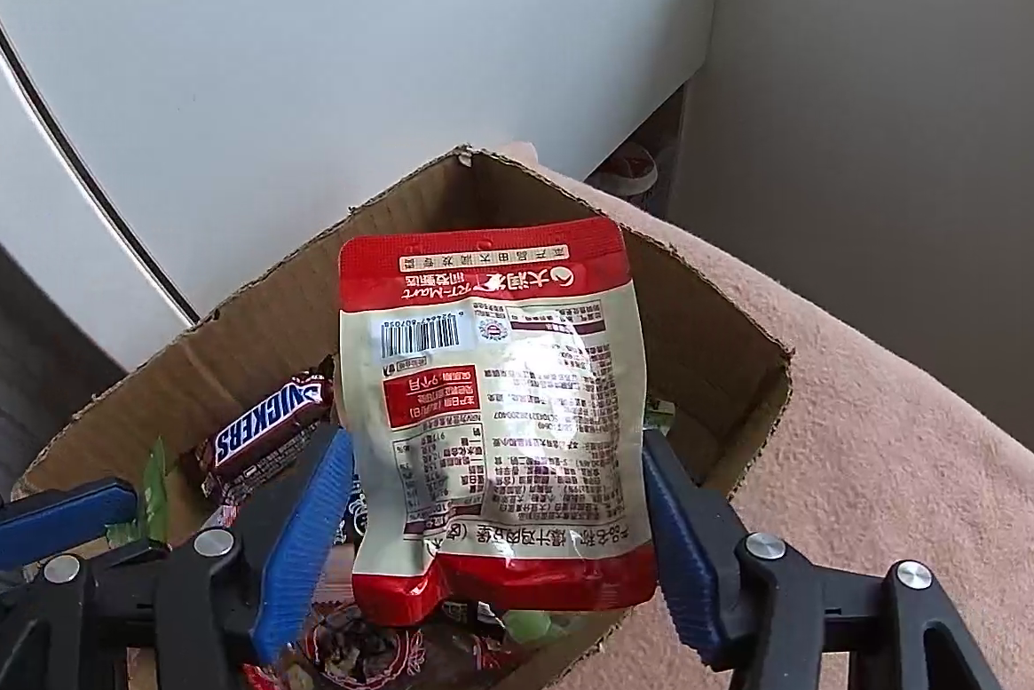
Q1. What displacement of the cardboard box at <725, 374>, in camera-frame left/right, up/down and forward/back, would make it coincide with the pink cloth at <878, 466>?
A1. right: 81 millimetres, down: 45 millimetres, back: 4 millimetres

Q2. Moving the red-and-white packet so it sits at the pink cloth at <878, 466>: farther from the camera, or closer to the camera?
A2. farther

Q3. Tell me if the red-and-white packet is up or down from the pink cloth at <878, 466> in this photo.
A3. up

